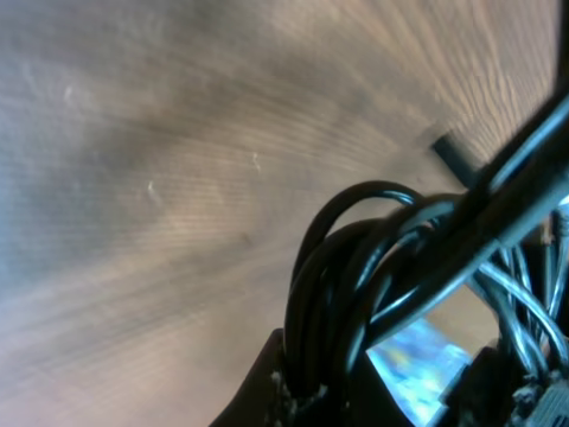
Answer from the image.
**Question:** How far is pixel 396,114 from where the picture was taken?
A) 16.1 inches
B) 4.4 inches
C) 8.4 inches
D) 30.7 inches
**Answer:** C

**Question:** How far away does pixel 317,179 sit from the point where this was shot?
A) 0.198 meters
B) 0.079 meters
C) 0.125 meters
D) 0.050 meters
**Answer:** A

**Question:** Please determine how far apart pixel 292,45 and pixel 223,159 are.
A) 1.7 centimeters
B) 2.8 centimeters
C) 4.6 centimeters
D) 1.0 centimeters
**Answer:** C

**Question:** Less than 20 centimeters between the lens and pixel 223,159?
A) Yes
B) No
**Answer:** A

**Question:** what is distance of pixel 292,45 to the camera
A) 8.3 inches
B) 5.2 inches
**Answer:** B

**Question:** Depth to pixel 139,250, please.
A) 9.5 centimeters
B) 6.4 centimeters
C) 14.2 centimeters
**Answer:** C

